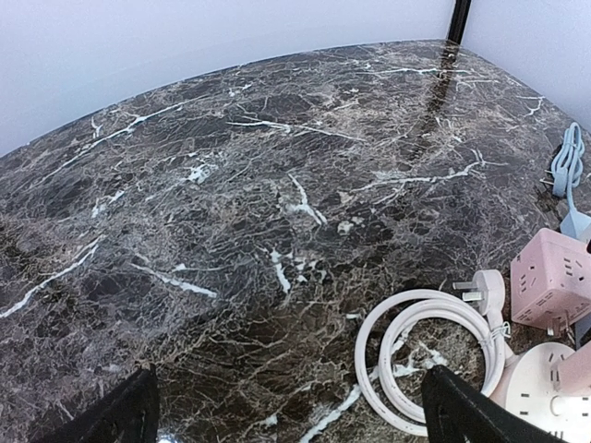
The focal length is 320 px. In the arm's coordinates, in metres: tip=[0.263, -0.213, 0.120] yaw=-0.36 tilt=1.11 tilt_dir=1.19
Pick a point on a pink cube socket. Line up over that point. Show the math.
Pink cube socket: pixel (550, 271)
Where the gripper would land: (290, 417)
Gap right in the image ≈ 0.189 m
Gap up in the image ≈ 0.064 m
Image right, in the arm's axes = (cos(yaw), sin(yaw)) = (cos(-0.36), sin(-0.36)) = (0.936, -0.352)
Image up, in the arm's axes = (-sin(yaw), cos(yaw)) = (0.352, 0.936)
Move = gap right * image right + gap up * image up = 0.189 * (0.936, -0.352) + 0.064 * (0.352, 0.936) = (0.199, -0.007) m
Target = tip + move = (0.263, -0.213) + (0.199, -0.007) = (0.462, -0.220) m
Length of the move = sqrt(0.199^2 + (-0.007)^2) = 0.199 m
Already lined up (within 0.02 m)? 0.199 >= 0.02, so no
